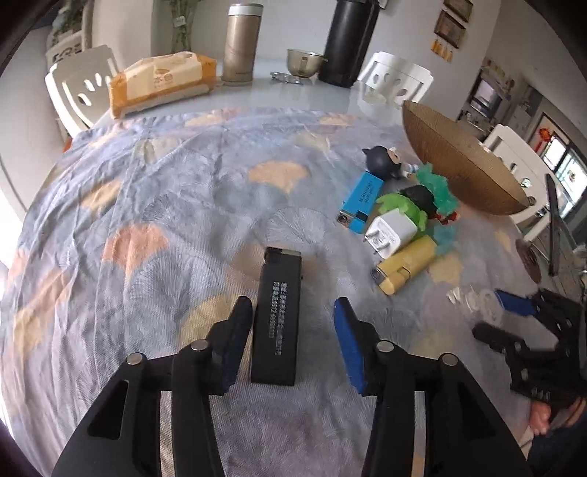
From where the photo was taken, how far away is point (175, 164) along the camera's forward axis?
0.19 m

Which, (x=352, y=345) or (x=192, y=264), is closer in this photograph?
(x=352, y=345)

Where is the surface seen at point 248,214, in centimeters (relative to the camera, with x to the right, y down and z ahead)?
(-3.2, -2.3, 16.7)

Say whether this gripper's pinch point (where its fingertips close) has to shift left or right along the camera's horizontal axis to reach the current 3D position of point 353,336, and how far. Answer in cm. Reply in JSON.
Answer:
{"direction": "right", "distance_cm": 2.5}

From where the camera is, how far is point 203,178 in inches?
7.15

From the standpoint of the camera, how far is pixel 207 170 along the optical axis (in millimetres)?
189

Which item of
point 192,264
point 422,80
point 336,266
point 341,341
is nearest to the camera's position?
point 341,341

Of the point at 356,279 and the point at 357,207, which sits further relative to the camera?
the point at 357,207

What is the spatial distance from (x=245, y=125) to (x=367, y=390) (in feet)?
0.95

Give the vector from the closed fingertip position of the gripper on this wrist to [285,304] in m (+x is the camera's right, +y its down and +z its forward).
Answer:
(-0.003, -0.003, -0.011)

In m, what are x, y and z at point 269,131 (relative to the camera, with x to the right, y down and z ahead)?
(-0.026, -0.139, 0.251)

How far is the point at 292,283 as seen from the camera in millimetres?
127

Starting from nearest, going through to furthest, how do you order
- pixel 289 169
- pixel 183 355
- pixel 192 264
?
pixel 183 355 → pixel 192 264 → pixel 289 169

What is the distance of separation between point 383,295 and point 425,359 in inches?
3.10

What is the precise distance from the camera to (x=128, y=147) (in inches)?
7.69

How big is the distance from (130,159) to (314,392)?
264 millimetres

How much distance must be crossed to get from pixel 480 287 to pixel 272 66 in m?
0.78

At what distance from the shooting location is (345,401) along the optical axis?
0.10 metres

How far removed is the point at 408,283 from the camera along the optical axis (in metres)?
0.16

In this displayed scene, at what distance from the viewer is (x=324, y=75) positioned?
0.51m

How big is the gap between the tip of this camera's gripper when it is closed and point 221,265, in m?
0.05

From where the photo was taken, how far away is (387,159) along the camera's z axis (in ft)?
0.67

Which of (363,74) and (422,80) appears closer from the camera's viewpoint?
(422,80)

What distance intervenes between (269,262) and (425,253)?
0.416ft

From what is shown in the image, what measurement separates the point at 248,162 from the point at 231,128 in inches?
3.05

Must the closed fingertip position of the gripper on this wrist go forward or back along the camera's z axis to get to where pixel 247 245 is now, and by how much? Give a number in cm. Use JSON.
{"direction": "forward", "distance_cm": 2.1}

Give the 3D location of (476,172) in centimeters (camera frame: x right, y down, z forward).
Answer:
(20.5, -8.1, 17.8)
